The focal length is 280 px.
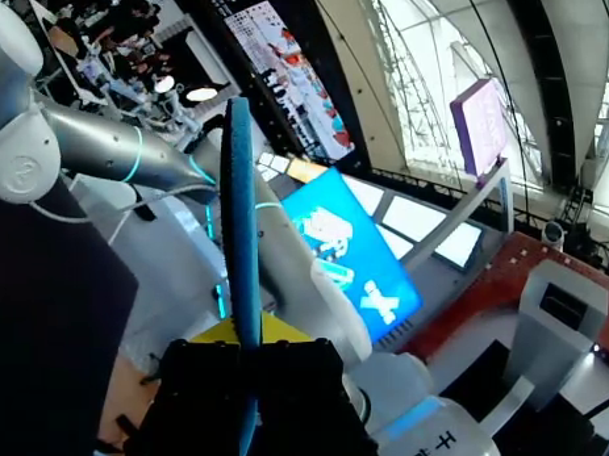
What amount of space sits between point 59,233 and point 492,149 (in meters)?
2.756

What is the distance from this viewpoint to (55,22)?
990mm

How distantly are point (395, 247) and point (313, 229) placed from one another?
1880mm

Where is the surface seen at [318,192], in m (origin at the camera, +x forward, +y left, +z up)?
(1.639, -0.087, 0.208)

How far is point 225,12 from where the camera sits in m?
5.265

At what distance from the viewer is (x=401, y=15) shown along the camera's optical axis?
463.8 centimetres

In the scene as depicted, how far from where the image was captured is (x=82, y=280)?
1.915 ft

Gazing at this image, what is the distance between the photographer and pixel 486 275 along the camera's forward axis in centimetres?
220.7

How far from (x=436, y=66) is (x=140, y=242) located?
250.42 inches

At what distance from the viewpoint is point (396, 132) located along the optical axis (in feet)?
20.506

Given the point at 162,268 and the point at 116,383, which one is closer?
the point at 116,383

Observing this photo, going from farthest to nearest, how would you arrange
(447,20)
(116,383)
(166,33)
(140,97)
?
1. (166,33)
2. (447,20)
3. (140,97)
4. (116,383)

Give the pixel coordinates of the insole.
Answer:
(242,226)

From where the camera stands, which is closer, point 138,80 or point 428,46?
point 138,80

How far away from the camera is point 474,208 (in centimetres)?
196.2

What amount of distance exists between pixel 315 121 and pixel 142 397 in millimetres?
6964

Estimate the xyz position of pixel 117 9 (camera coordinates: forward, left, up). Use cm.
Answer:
(234.4, 250.8, 311.7)

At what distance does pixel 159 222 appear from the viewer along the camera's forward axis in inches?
127.90
